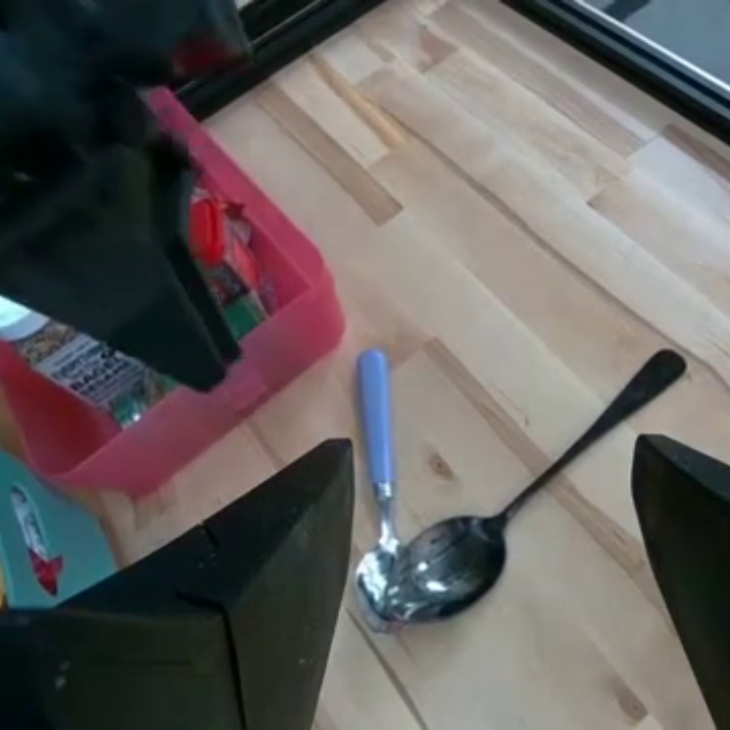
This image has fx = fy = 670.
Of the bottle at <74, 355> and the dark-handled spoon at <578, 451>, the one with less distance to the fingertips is the dark-handled spoon.
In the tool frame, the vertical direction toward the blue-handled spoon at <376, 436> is down.
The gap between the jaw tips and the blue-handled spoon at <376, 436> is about 10.8 in.
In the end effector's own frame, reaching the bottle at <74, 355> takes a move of 8.6 in to the left, 2.8 in down and 9.8 in forward.
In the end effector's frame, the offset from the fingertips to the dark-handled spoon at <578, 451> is 2.4 in to the right, 4.5 in down and 8.8 in forward.
